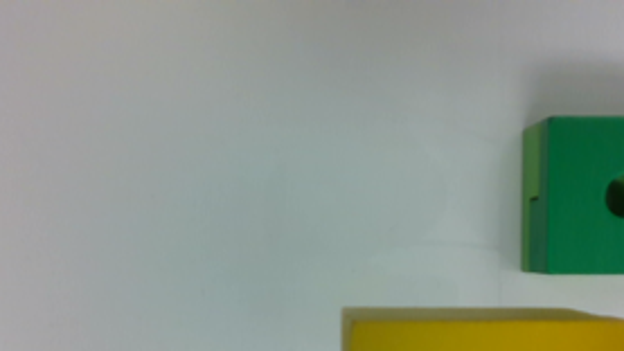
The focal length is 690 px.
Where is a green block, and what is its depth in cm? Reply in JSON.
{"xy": [593, 167], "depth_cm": 24.1}
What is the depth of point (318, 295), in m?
0.27
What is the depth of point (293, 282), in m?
0.27
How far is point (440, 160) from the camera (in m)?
0.27
